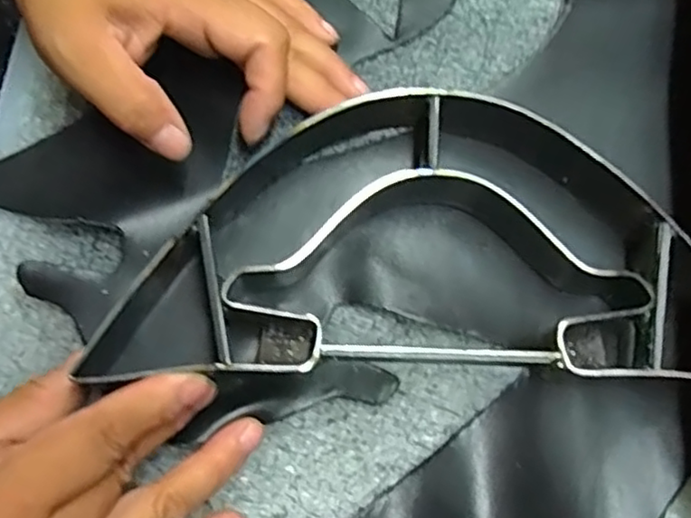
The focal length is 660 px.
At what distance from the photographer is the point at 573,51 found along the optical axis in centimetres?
32.3

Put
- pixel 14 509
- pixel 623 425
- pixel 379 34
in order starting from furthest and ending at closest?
pixel 379 34 → pixel 623 425 → pixel 14 509

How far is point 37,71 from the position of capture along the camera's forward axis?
310 millimetres

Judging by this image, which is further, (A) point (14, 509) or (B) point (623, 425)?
(B) point (623, 425)

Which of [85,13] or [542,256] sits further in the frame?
[542,256]

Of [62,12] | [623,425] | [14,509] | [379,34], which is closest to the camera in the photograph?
[14,509]

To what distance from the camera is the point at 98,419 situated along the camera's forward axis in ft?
0.71

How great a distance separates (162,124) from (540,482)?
21.1cm

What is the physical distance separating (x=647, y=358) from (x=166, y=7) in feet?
0.76

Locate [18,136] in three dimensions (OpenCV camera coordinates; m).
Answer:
(-0.151, -0.056, 0.302)

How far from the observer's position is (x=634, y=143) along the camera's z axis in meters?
0.29

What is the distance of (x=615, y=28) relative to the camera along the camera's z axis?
32.2 cm

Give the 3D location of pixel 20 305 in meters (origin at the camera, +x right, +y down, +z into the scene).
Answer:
(-0.140, 0.020, 0.279)

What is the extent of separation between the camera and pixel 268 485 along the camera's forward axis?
0.26 meters

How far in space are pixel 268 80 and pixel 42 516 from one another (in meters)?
0.18

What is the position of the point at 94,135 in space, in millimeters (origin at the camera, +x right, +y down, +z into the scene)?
(-117, -58, 306)

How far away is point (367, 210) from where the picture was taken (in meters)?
0.30

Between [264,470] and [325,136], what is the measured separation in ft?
0.49

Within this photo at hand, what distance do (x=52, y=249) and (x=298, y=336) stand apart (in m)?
0.12

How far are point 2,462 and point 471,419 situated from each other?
0.18 metres

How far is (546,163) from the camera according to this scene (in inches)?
11.88

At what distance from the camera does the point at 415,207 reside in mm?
301
